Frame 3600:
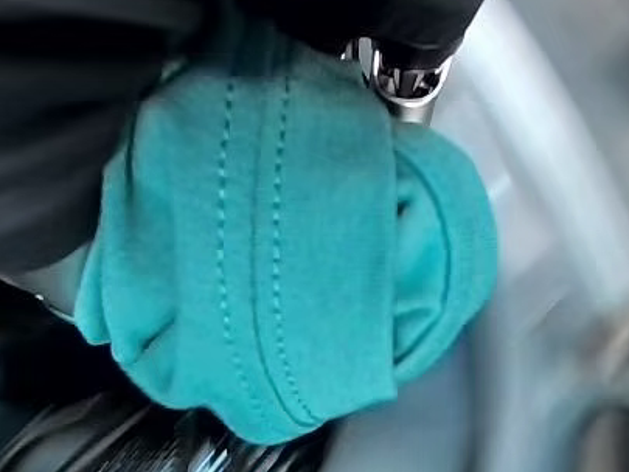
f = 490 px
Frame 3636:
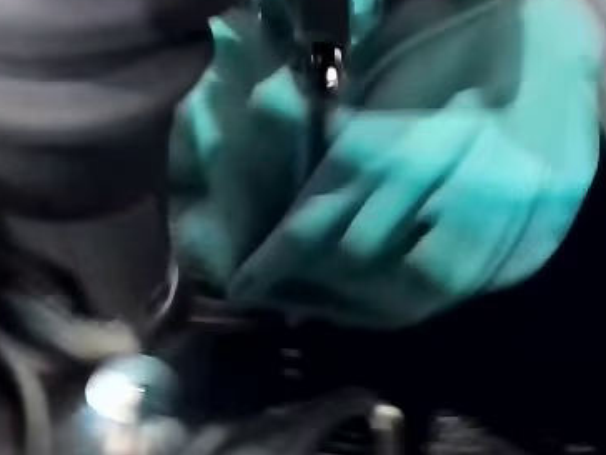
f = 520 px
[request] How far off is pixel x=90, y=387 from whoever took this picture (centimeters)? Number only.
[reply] 8.0
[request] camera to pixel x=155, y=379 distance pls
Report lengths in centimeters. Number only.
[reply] 8.3
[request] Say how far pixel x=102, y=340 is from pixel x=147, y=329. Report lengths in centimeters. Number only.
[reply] 0.6
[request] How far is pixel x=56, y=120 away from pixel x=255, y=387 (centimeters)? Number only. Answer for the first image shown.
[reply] 4.6
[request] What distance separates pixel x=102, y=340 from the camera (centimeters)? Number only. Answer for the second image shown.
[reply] 8.2
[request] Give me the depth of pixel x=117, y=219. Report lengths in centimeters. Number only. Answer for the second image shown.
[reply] 6.6
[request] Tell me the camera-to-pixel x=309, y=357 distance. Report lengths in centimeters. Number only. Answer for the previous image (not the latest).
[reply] 7.1
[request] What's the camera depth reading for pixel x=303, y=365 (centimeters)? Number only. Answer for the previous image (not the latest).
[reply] 7.1
